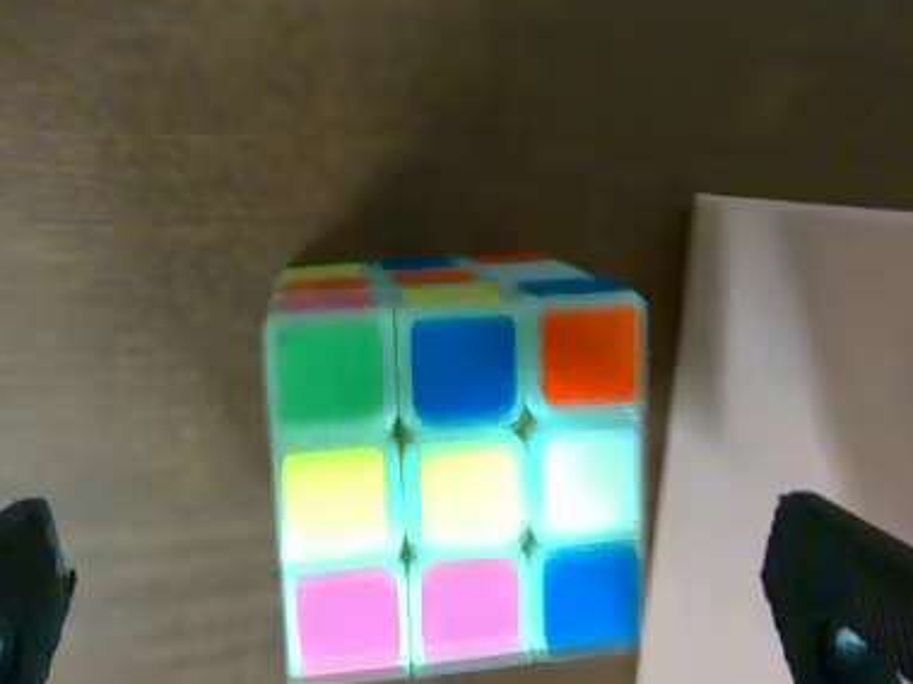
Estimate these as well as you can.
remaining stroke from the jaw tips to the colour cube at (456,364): 3 cm
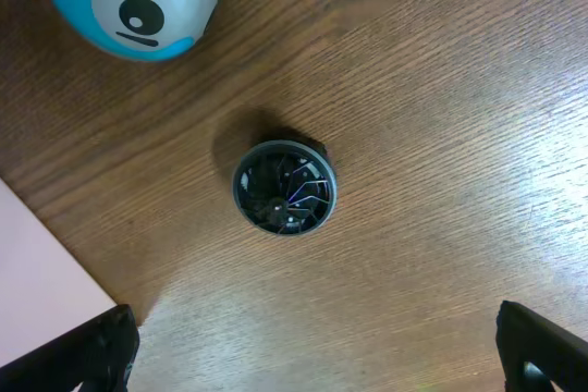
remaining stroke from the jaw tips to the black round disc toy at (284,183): 9 cm
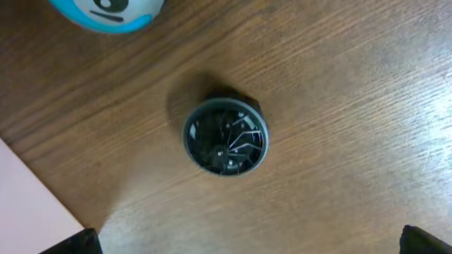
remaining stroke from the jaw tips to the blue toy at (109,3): 6 cm
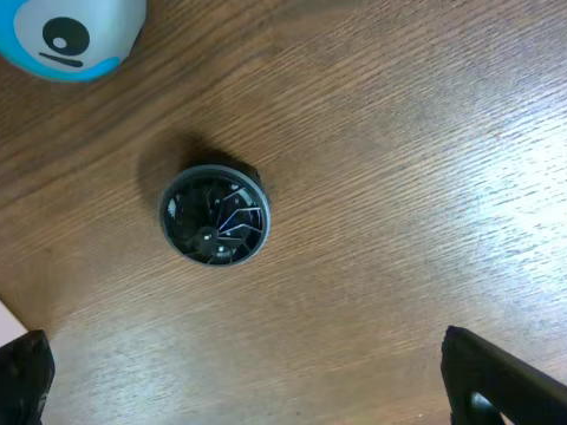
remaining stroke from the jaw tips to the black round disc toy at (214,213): 9 cm
